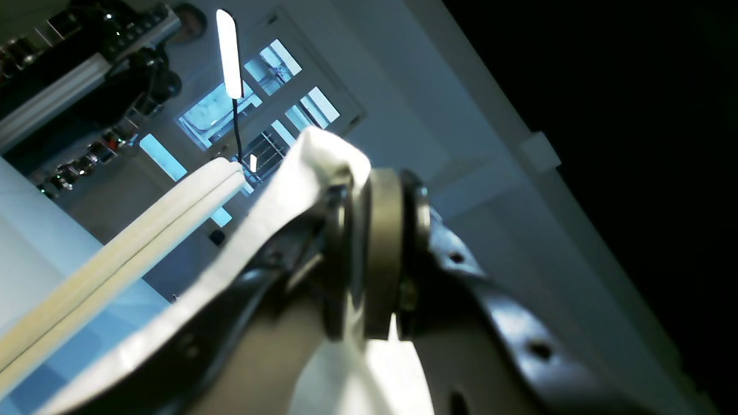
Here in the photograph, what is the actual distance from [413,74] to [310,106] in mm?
787

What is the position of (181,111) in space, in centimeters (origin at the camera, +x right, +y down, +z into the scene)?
(-133.0, -68.1, 285.8)

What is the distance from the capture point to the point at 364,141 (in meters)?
2.953

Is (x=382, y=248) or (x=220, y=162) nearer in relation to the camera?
(x=382, y=248)

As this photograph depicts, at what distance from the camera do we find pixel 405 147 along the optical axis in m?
2.973

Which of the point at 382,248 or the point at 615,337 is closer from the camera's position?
the point at 382,248

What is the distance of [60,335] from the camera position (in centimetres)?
28.8

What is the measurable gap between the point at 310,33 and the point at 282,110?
0.574 m

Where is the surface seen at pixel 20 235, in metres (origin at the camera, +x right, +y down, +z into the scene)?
(-0.870, 0.071, 0.995)

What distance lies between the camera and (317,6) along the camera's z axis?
283.7 cm

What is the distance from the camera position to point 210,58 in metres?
2.835

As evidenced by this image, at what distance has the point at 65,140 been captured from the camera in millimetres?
1661

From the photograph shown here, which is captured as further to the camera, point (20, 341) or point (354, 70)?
point (354, 70)

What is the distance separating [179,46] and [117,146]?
1.499 m

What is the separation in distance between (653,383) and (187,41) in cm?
447.4

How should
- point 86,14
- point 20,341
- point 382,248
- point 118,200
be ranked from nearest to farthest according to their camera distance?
point 382,248, point 20,341, point 86,14, point 118,200

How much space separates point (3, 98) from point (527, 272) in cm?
319.0

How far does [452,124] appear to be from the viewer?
9.745ft

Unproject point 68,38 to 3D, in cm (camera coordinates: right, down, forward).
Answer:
(-108.4, -61.1, 144.7)

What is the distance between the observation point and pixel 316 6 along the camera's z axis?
9.299ft

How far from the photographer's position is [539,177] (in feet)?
9.933

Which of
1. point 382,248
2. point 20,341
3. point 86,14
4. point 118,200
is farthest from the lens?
point 118,200

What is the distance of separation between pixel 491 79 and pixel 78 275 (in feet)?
10.057
